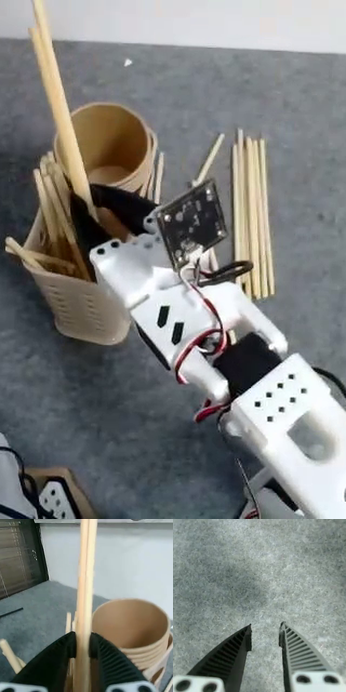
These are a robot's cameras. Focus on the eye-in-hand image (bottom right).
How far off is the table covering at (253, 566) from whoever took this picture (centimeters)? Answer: 16.9 centimeters
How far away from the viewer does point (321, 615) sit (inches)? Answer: 6.3 inches
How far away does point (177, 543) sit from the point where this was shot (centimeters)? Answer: 18.0 centimeters
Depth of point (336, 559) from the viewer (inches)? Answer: 6.3 inches
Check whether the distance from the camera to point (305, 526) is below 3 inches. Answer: no
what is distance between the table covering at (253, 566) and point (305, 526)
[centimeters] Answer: 6.6 centimeters
